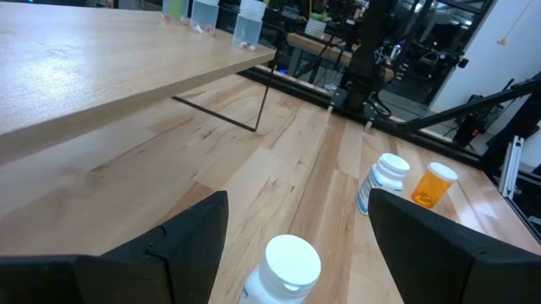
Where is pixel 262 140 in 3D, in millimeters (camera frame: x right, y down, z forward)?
(-19, -26, 490)

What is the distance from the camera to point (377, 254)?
0.329 m

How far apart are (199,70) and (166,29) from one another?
0.140m

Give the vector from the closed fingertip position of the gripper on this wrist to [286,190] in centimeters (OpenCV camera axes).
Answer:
(0.9, 3.0, 27.5)

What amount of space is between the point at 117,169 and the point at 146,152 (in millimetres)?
50

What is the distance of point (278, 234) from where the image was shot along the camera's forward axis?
31.1 cm

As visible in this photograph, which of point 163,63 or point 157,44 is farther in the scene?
point 157,44

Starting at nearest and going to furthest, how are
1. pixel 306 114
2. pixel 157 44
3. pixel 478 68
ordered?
pixel 157 44 → pixel 306 114 → pixel 478 68

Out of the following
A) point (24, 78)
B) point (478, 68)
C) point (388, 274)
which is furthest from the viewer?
point (478, 68)

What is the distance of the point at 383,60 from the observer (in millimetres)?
640

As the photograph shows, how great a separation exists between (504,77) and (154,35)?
14.215 feet

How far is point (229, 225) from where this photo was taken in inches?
11.89

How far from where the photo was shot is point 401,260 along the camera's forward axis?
83 mm

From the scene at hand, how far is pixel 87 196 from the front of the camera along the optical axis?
0.913ft

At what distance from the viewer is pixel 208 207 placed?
3.47 inches

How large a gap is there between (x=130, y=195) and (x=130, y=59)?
0.149m

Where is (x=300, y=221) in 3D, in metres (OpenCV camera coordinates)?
(0.034, 0.082, 0.339)

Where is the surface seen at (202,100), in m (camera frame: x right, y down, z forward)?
(-0.145, -0.113, 0.560)

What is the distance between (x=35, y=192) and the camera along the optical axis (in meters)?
0.264

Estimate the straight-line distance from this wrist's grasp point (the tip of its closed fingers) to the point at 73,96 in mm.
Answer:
135

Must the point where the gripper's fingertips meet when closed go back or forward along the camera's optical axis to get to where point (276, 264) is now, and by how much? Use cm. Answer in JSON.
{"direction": "forward", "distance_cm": 6.2}

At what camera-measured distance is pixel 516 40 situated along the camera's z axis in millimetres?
3176

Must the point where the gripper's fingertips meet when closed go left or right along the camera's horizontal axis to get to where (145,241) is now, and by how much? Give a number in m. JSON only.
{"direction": "left", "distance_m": 0.041}

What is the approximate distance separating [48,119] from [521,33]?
4457 mm

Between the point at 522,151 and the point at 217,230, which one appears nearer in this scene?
the point at 217,230

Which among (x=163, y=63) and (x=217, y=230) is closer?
(x=217, y=230)

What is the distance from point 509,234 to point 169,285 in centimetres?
58.9
